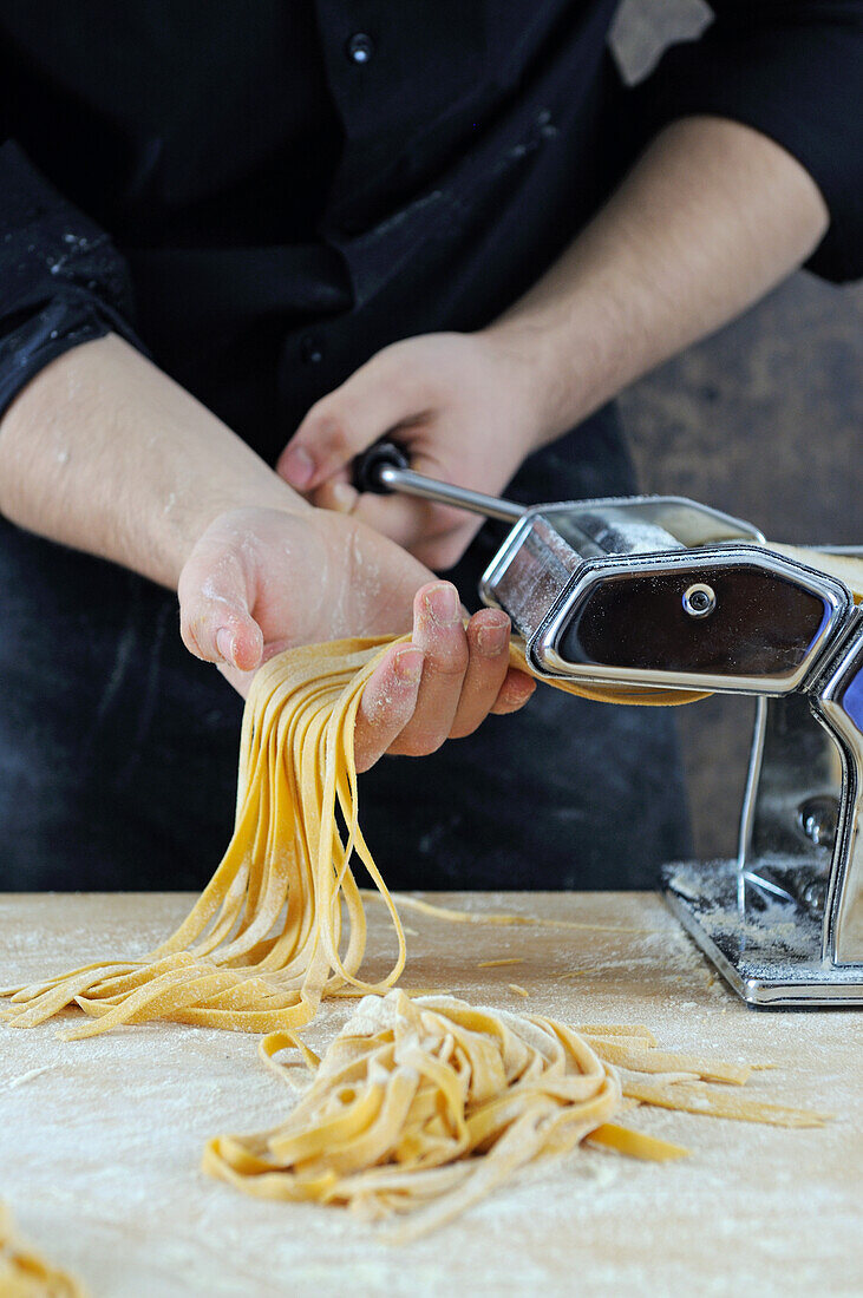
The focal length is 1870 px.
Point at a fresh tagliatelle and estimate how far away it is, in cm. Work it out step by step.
Pixel: (463, 1108)
Edge pixels: (209, 1145), (816, 1114)
Apparent span = sqrt((816 - 209)^2 + (1145 - 1114)^2) = 608 px
Actual span: about 24.0 cm
Distance = focal length * actual span / apparent span = 1870 * 24.0 / 608 = 73.8 cm
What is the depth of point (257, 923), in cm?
91.5
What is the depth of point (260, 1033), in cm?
83.3
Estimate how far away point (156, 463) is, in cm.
104.4
